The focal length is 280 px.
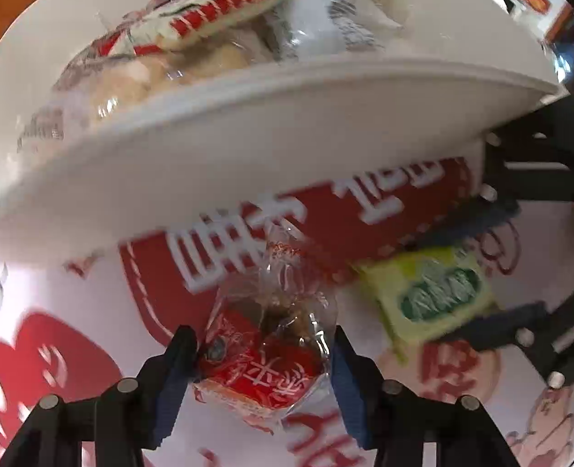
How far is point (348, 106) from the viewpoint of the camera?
0.076 m

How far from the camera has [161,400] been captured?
6.4 centimetres

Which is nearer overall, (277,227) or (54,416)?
(54,416)

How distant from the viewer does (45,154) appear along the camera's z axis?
10.9 centimetres

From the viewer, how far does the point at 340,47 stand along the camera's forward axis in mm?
117

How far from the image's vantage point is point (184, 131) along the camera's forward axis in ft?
0.216

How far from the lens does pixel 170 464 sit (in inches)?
4.08

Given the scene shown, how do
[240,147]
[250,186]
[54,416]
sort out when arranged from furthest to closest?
[250,186] > [240,147] > [54,416]

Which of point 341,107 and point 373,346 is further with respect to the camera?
point 373,346

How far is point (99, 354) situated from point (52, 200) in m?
0.099

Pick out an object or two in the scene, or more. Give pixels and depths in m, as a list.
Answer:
- green packet [431, 295]: 0.105 m
- white bin [212, 144]: 0.077 m

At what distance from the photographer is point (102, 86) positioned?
8.5cm

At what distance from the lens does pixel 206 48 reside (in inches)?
3.62

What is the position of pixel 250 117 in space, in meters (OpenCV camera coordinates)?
(-0.009, -0.031, 0.070)

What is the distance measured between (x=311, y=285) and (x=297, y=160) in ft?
0.158

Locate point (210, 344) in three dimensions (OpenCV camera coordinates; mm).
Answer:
(-27, 40, 92)

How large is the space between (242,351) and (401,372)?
0.274ft

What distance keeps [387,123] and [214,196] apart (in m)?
0.077
